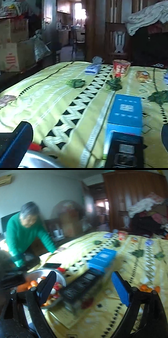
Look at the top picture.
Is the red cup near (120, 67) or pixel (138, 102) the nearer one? pixel (138, 102)
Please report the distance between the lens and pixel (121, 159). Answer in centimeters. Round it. 25
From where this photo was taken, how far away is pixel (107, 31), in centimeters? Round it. 209
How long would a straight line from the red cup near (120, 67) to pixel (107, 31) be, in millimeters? 1191
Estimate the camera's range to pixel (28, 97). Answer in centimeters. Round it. 78
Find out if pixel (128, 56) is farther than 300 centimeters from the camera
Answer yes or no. no
